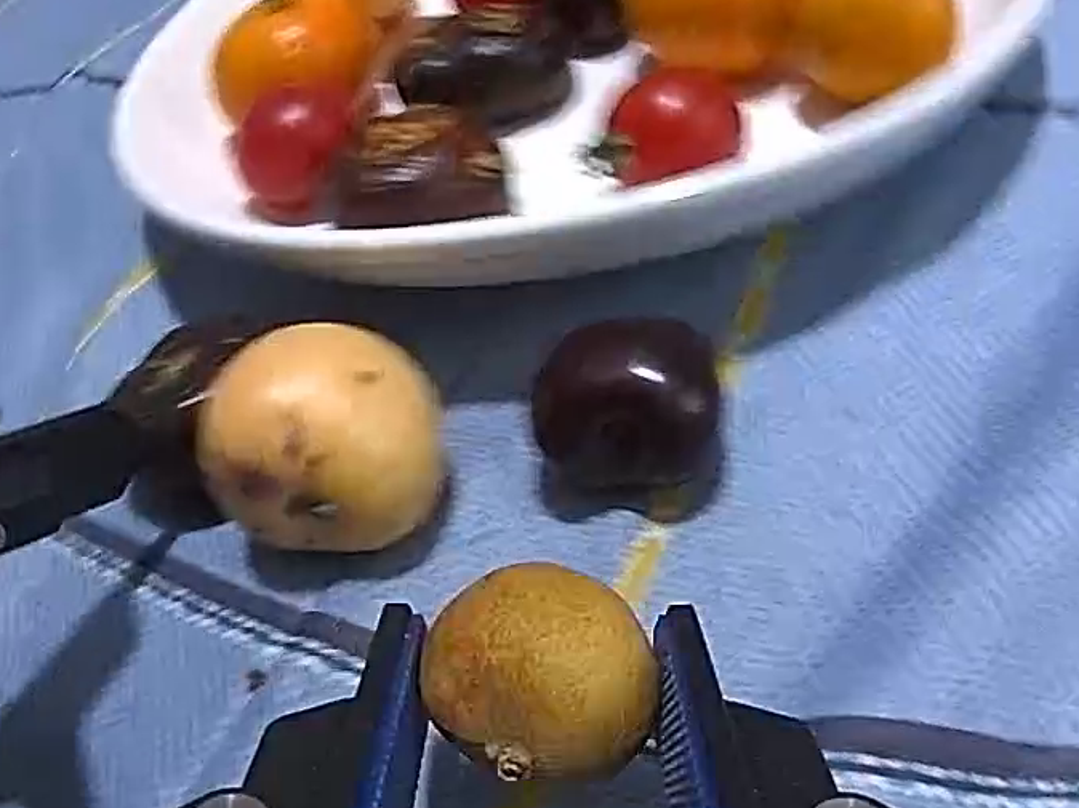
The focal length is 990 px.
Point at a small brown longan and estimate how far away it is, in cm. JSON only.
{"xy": [538, 690], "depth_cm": 10.3}
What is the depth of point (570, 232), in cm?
16.2
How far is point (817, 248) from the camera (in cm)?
19.8
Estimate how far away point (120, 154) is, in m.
0.227
